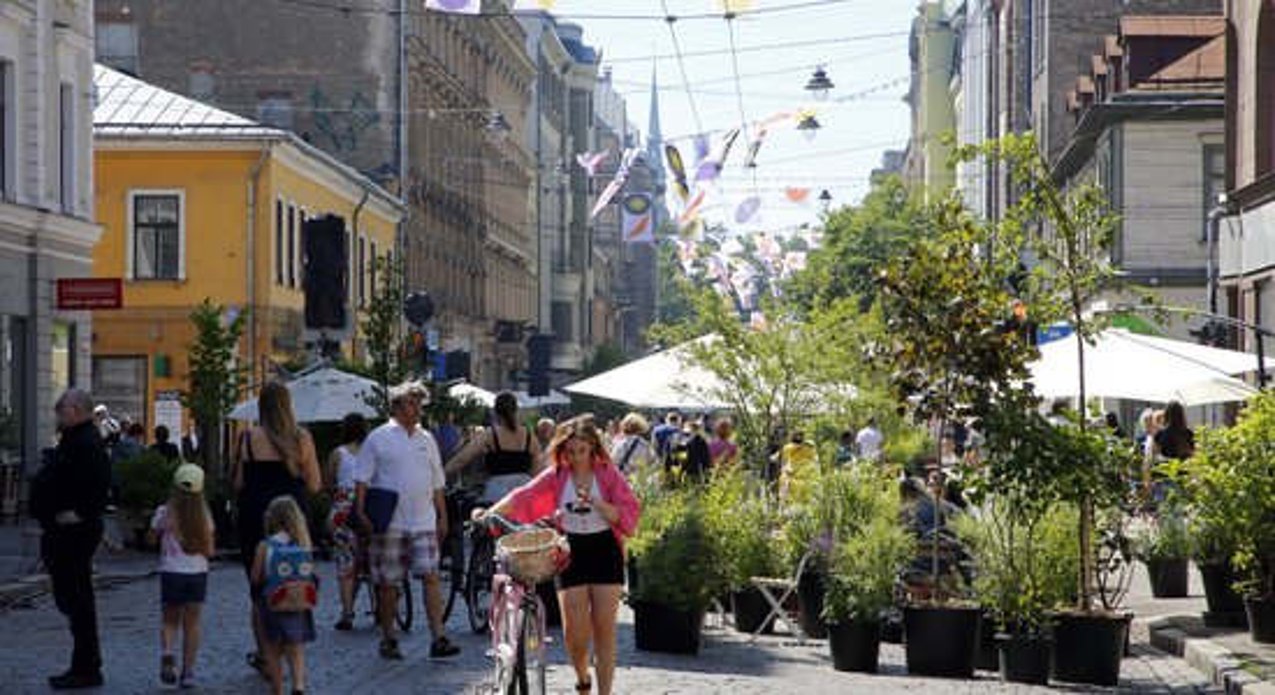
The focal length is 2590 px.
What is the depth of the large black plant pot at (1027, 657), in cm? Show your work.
Edges: (998, 659), (1050, 659)
Real size ≈ 30.6 cm
Size in the image = 1050 - 998 = 52 px
Distance = focal length × real size / size in the image = 2590 × 30.6 / 52 = 1524.1 cm
